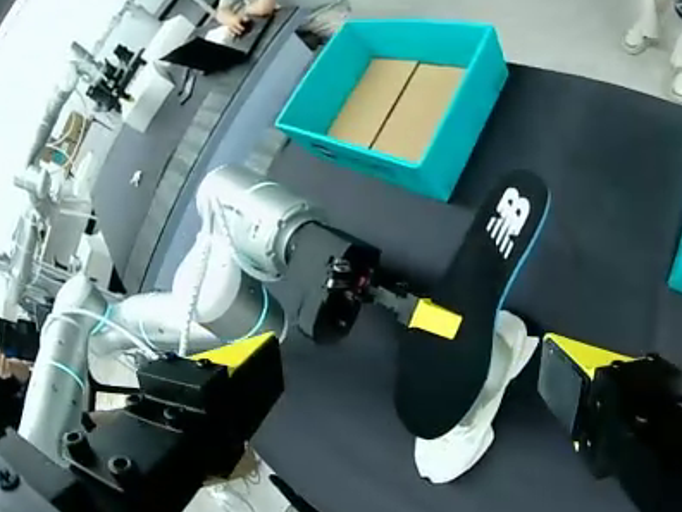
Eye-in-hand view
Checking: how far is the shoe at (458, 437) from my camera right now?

420 mm.

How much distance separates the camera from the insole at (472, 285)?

289 mm.

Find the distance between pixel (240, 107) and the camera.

1207 mm.

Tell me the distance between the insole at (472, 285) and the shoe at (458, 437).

257 mm.

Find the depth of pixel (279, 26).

1177 mm.

